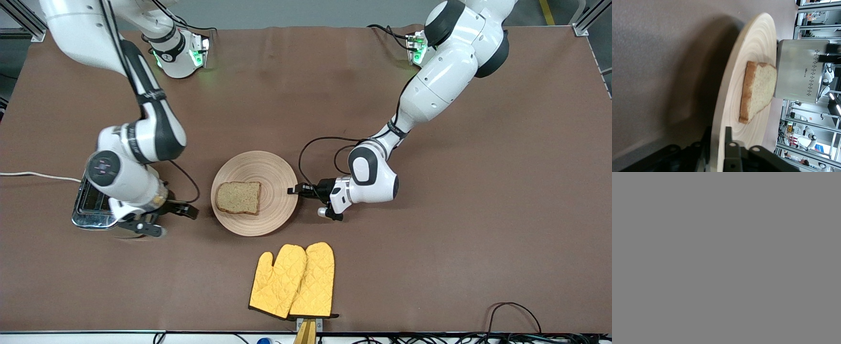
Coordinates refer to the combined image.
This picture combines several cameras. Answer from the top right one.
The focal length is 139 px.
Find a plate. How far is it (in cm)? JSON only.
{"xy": [755, 54], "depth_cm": 23.4}
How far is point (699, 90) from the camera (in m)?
0.172
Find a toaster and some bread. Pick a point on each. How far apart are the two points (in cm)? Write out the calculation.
Toaster: pixel (800, 71), depth ≈ 47.4 cm
Bread: pixel (760, 89), depth ≈ 24.3 cm
Offset across the image ≈ 20.0 cm
Depth offset = 47.4 - 24.3 = 23.1 cm
Distance = √(offset across the image² + depth offset²) = √(20.0² + 23.1²) = 30.6 cm
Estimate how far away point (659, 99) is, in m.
0.123
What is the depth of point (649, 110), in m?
0.116
